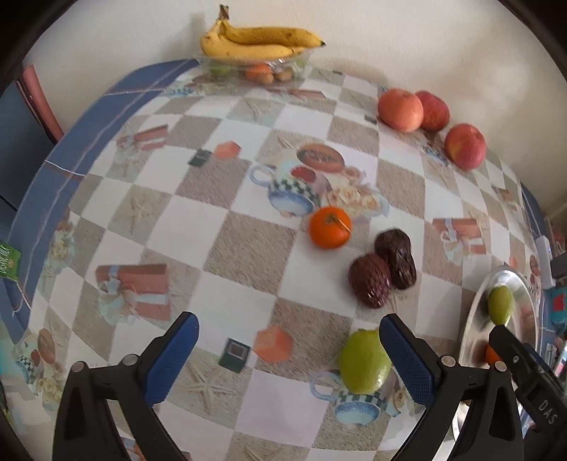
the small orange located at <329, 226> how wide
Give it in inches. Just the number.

1.3

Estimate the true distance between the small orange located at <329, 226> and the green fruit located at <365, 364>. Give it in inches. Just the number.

4.2

